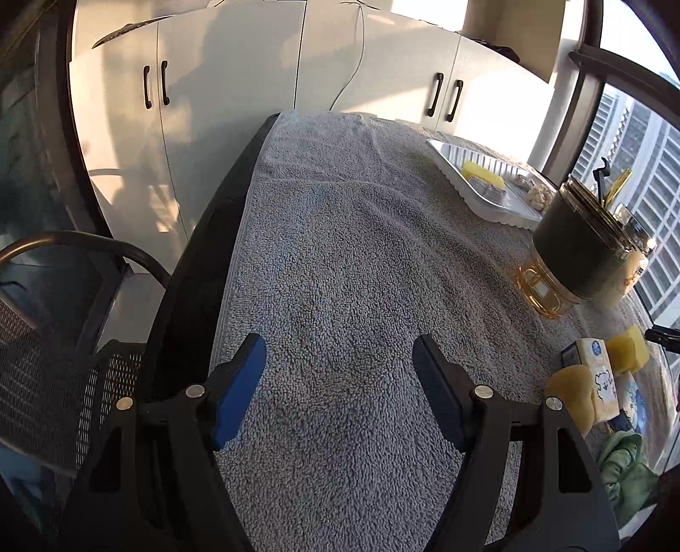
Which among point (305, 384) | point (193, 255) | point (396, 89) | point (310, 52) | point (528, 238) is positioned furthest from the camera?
point (396, 89)

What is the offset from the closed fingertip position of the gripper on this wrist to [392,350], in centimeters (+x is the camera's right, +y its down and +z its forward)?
(3.3, 1.1, 1.6)

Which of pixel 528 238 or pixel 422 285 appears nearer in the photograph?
pixel 422 285

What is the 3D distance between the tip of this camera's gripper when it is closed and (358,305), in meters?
0.040

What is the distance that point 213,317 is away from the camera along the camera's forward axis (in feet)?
0.488

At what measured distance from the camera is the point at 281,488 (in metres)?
0.088

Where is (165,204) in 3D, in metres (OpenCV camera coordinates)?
(-0.572, -0.225, 0.717)

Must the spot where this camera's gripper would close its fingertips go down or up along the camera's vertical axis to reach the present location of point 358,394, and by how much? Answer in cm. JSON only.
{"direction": "down", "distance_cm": 2.9}

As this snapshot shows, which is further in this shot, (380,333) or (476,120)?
(476,120)

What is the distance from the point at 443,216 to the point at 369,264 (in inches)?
4.72

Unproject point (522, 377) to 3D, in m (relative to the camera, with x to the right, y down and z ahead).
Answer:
(0.130, 0.074, 0.139)

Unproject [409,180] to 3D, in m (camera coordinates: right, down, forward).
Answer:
(0.088, -0.112, 0.300)

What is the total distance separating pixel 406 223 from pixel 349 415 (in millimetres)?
176

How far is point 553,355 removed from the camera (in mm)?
151

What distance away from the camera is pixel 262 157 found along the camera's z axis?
29.2 cm

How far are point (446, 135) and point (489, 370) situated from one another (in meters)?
0.572

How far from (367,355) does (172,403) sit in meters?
0.106

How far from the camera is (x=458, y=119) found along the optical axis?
1.917ft

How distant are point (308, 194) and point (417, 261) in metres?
0.118

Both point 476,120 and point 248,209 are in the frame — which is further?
point 476,120

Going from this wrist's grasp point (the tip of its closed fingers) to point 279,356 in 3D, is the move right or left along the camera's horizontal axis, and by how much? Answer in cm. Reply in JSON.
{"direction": "left", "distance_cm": 3.2}

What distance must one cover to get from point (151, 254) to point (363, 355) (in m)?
1.068

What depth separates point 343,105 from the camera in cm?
55.9

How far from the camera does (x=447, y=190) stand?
0.305 m

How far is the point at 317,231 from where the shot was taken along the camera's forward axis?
210 millimetres

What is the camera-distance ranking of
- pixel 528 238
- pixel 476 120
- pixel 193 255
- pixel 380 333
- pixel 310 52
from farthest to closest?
pixel 476 120 → pixel 310 52 → pixel 528 238 → pixel 193 255 → pixel 380 333

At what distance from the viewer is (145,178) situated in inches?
24.86
